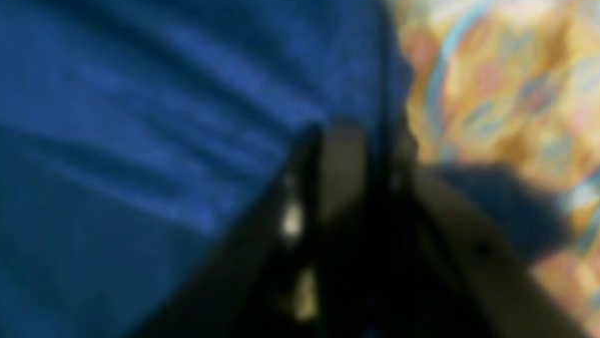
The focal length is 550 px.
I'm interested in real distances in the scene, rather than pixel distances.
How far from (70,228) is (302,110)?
0.09 m

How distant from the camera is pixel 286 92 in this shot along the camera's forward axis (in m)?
0.18

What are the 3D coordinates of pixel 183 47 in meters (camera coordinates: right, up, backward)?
(-0.036, 0.038, -0.181)

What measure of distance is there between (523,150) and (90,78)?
0.16 metres

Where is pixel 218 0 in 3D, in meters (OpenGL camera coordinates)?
(-0.025, 0.053, -0.181)

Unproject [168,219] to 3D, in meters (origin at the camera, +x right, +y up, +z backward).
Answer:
(-0.042, -0.017, -0.185)

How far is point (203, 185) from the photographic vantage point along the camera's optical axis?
0.599 ft

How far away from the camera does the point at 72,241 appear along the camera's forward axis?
0.19 metres

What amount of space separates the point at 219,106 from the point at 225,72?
11 millimetres

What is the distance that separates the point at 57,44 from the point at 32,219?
0.06 meters

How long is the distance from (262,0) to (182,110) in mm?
44

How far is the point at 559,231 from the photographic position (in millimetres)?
214

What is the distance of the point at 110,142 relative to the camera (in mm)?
183

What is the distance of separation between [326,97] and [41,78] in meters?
0.09

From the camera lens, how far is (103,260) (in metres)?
0.19

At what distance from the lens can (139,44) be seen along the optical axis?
7.10 inches

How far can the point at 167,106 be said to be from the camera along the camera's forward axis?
7.16 inches

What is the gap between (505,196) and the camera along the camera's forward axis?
212 millimetres
